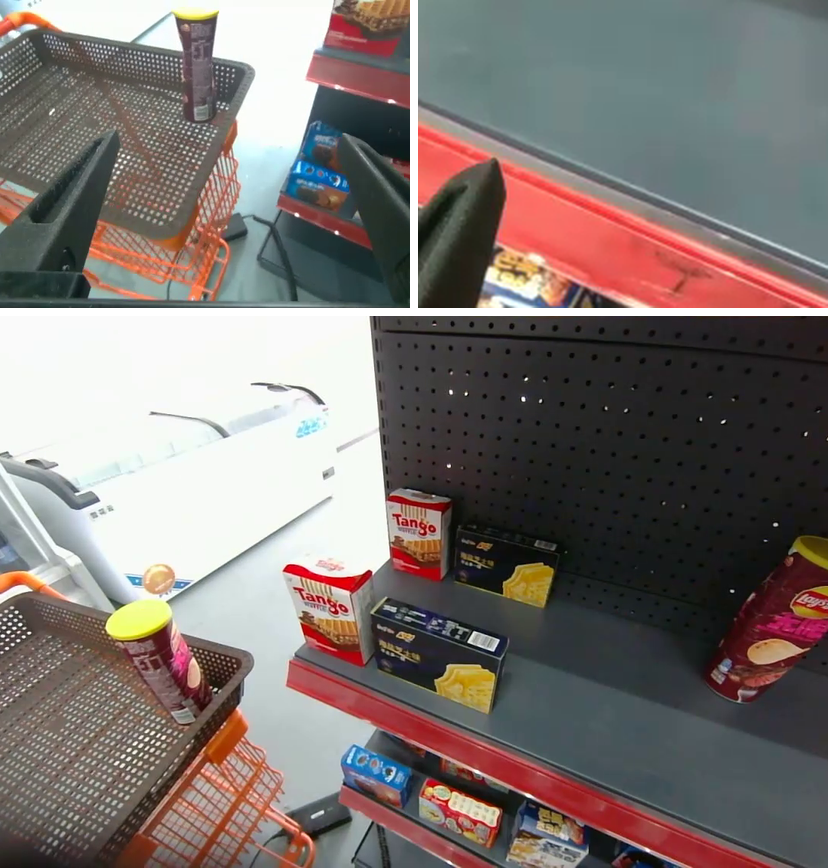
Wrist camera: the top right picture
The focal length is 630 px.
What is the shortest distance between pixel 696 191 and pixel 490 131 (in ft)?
0.319

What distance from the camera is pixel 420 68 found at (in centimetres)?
32.1

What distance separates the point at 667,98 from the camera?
30.1 cm

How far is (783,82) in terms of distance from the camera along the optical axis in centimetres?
30.6

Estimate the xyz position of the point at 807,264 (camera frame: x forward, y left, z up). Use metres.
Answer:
(0.240, -0.073, -0.044)

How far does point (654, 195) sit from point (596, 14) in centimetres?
12.3

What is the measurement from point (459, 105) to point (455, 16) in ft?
0.217

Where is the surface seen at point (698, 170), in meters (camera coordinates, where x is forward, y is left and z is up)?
(0.273, -0.033, -0.007)

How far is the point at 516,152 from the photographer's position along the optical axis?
0.940 feet

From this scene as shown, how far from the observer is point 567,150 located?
283 mm

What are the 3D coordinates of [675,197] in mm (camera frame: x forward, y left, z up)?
(264, -22, -18)

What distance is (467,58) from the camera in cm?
32.4

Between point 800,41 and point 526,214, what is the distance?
165mm

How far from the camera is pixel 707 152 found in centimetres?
27.8

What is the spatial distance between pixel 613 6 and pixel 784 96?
10.8 centimetres

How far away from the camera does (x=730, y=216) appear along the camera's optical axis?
257mm

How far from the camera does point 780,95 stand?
30.0 cm

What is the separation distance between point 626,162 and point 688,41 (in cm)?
8.6
